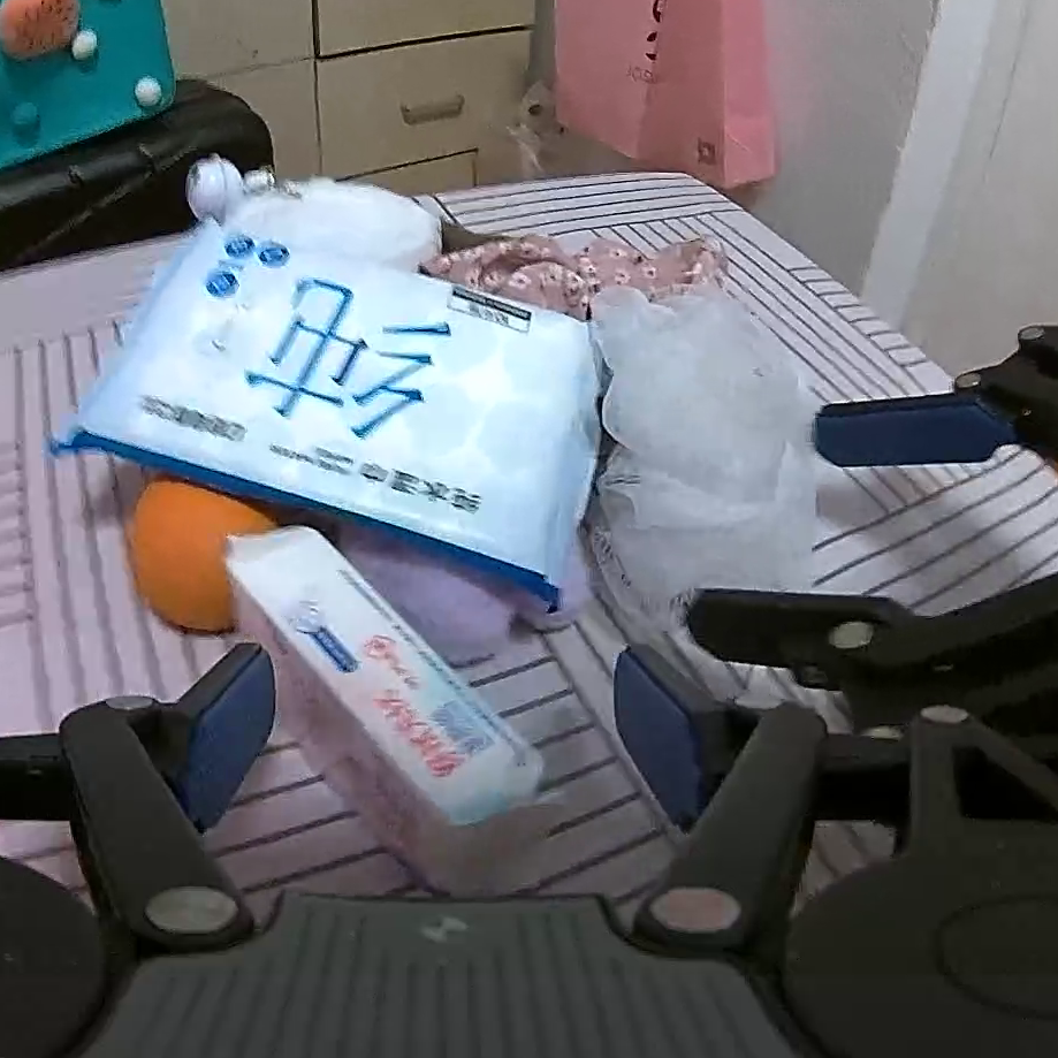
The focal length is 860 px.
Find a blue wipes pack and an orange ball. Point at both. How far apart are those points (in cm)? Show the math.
Blue wipes pack: at (359, 406), depth: about 20.5 cm
Orange ball: at (187, 556), depth: about 19.7 cm
Gap in the image plane: about 5.4 cm
Depth gap = 20.5 - 19.7 = 0.8 cm
Straight-line distance = sqrt(gap in the image plane^2 + depth gap^2) = sqrt(5.4^2 + 0.8^2) = 5.5 cm
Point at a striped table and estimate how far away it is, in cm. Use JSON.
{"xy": [923, 545], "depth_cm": 24.4}
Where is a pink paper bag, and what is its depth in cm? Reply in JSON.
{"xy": [659, 50], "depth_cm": 85.3}
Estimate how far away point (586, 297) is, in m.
0.246
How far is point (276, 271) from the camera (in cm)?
21.9
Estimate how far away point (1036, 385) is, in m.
0.173
